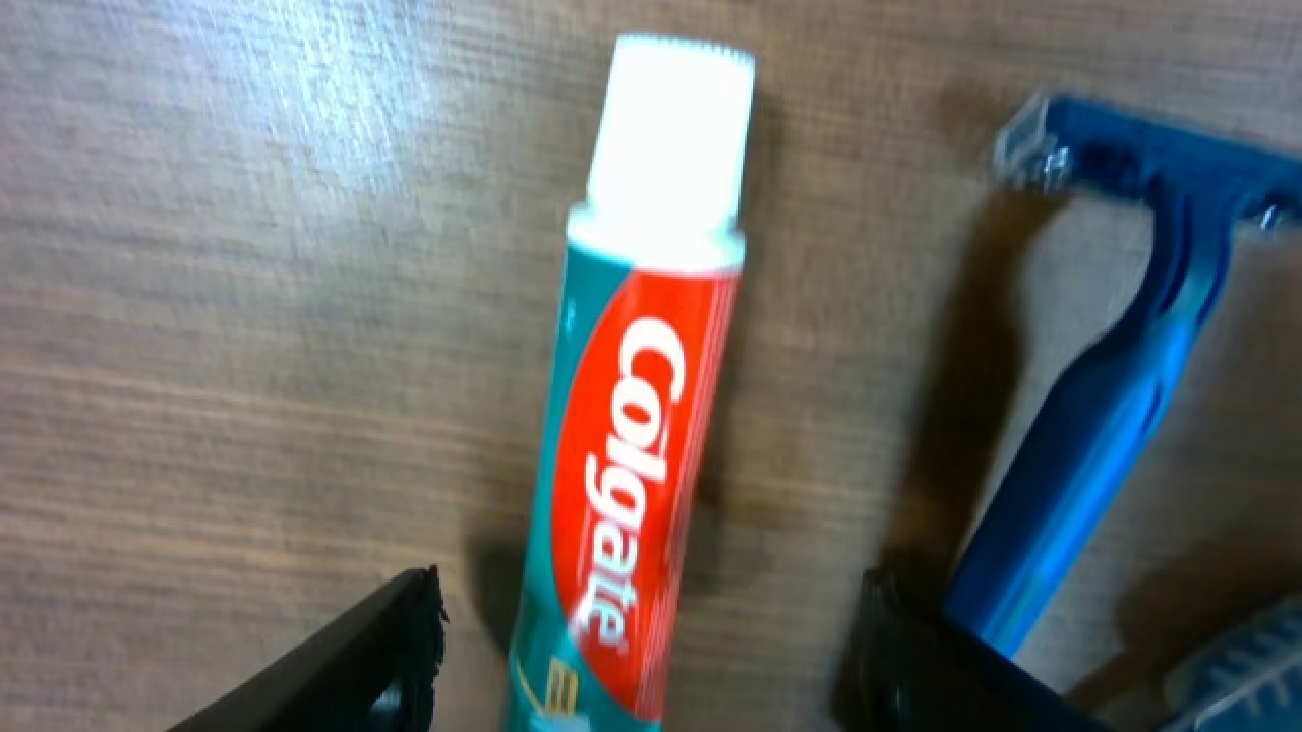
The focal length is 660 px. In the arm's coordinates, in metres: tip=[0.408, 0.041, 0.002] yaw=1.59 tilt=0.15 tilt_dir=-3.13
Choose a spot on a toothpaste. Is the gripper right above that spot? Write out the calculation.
Toothpaste: pixel (641, 440)
Where the gripper would land: (647, 600)
Offset right in the image ~ 0.000 m
Offset up in the image ~ 0.028 m
Image right, in the arm's axes = (cos(yaw), sin(yaw)) = (cos(1.59), sin(1.59)) = (-0.019, 1.000)
Image up, in the arm's axes = (-sin(yaw), cos(yaw)) = (-1.000, -0.019)
Move = offset right * image right + offset up * image up = 0.000 * (-0.019, 1.000) + 0.028 * (-1.000, -0.019) = (-0.028, -0.001) m
New position = tip + move = (0.408, 0.041) + (-0.028, -0.001) = (0.380, 0.040) m
Distance to move = sqrt((-0.028)**2 + (-0.001)**2) = 0.028 m
Lined up (within 0.02 m)? 0.028 >= 0.02, so no
